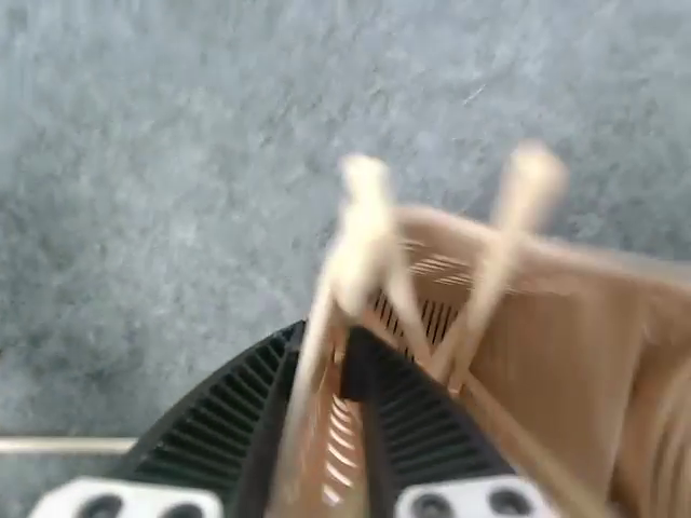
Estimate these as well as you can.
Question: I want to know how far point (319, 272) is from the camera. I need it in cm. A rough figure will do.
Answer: 25

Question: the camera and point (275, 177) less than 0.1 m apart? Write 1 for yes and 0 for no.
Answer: 0

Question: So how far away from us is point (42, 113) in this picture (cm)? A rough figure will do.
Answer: 26

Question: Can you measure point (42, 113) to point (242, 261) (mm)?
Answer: 129

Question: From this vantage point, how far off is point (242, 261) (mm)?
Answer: 254

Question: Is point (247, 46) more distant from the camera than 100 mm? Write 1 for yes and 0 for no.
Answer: 1

